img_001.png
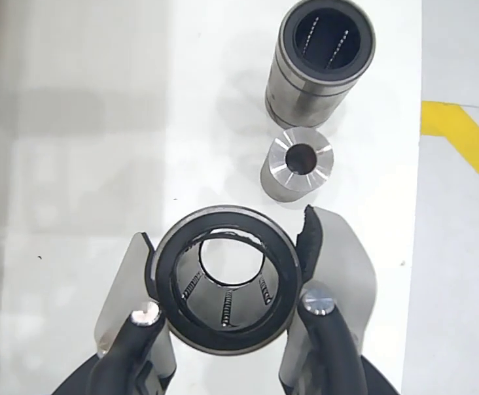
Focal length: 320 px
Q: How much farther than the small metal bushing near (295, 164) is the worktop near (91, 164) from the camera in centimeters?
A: 4.5
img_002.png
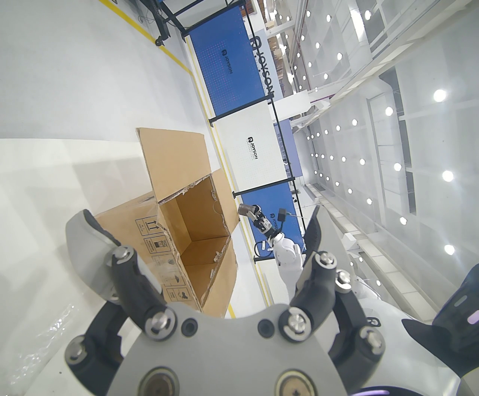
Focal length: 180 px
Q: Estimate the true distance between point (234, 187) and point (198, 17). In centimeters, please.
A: 286.5
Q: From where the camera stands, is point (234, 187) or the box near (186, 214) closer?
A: box near (186, 214)
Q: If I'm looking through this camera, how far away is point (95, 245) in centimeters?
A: 8.3
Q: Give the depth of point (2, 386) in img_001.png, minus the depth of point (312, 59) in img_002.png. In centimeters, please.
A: -571.2
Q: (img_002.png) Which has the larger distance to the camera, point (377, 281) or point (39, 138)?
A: point (377, 281)
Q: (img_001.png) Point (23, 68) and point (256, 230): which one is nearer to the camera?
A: point (256, 230)
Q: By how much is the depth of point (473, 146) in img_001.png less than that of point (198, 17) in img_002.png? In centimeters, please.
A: 188.3
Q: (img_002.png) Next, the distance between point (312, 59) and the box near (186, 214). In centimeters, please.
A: 784.8
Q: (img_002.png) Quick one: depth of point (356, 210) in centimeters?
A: 647.6
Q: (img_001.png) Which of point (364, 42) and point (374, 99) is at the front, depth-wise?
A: point (364, 42)
